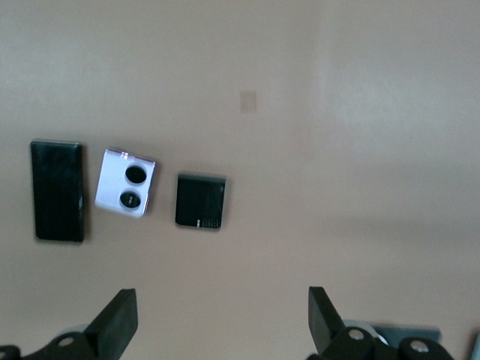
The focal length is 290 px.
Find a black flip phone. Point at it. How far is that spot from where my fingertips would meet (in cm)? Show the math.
Where the fingertips would meet: at (224, 293), depth: about 16.4 cm
Black flip phone: at (57, 172), depth: about 43.0 cm
Forward = object depth - fingertip depth = 43.0 - 16.4 = 26.6 cm
Right of the fingertips: about -26.5 cm
Down from the fingertips: about -7.8 cm
Straight-line distance = sqrt(forward^2 + right^2 + down^2) = sqrt(26.6^2 + (-26.5)^2 + (-7.8)^2) = 38.3 cm
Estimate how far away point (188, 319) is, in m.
0.496
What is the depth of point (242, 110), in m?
0.423
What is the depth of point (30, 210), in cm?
45.2
